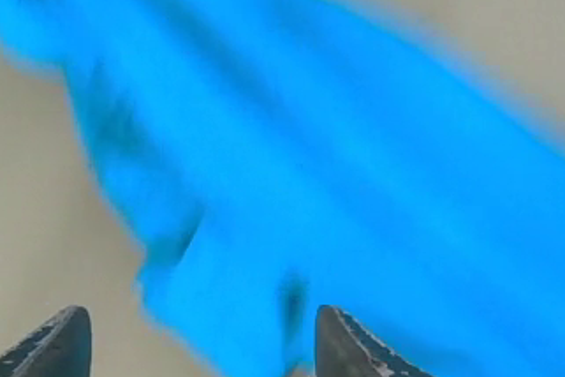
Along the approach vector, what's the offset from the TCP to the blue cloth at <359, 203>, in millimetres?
Approx. 125 mm.

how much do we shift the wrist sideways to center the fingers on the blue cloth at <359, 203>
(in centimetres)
Maybe 6.7 cm to the right.

